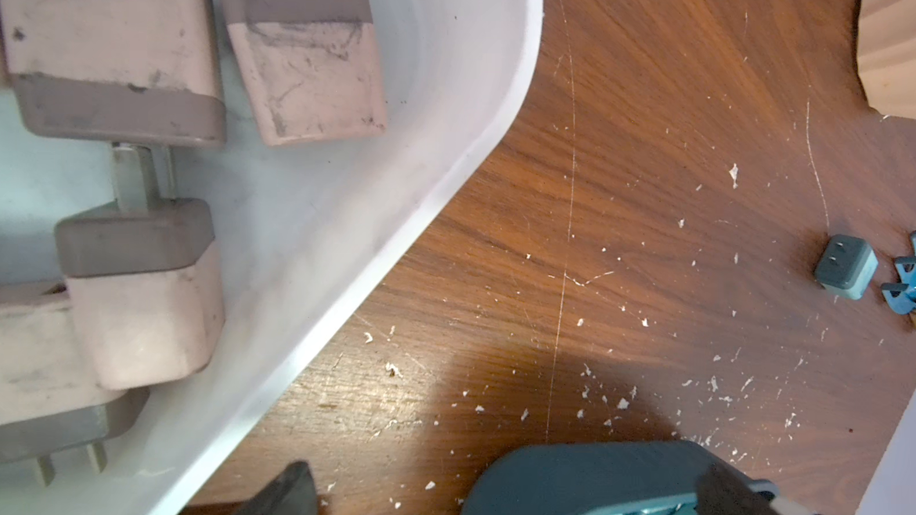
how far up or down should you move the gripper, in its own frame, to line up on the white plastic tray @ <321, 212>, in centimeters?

The up/down move of the end effector in its own frame that lines it up with the white plastic tray @ <321, 212> is 2.8cm up.

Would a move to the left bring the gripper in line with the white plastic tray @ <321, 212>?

yes

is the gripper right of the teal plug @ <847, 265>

no

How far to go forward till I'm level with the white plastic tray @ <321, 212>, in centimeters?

The approach depth from the fingertips to the white plastic tray @ <321, 212> is about 7.7cm.

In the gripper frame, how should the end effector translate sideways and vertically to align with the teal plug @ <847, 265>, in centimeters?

To line the gripper up with the teal plug @ <847, 265> in its own frame, it should move 29.2cm right and 7.9cm down.

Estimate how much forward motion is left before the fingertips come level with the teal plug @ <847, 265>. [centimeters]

Projected onto the approach axis, the distance from the fingertips to the teal plug @ <847, 265> comes to 22.2cm.

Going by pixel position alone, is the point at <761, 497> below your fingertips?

Yes.

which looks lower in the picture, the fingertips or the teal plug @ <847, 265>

In the picture, the fingertips appear lower than the teal plug @ <847, 265>.

